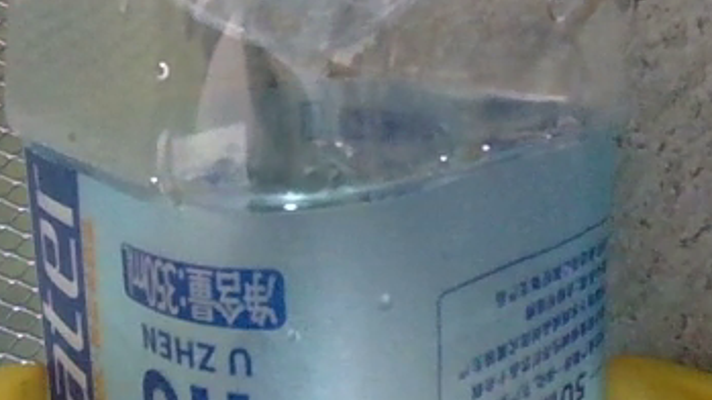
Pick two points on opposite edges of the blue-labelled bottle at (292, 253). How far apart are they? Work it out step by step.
True size ≈ 6.3 cm
Edges: (37, 253), (604, 253)
Size in the image = 604 - 37 = 567 px
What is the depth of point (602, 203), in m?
0.090
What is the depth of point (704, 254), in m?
0.087
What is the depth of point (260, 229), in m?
0.068
